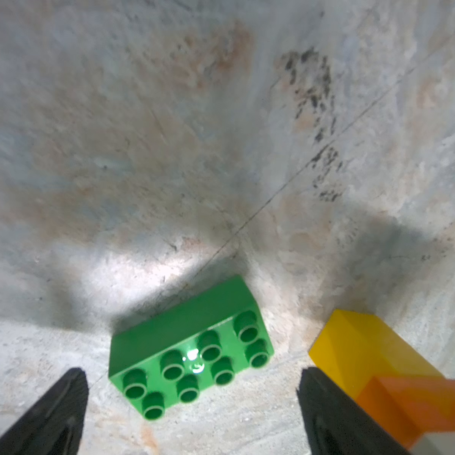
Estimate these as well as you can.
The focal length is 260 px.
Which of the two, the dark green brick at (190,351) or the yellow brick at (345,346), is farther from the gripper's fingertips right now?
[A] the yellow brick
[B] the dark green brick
A
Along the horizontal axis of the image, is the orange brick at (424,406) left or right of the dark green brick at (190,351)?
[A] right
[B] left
A
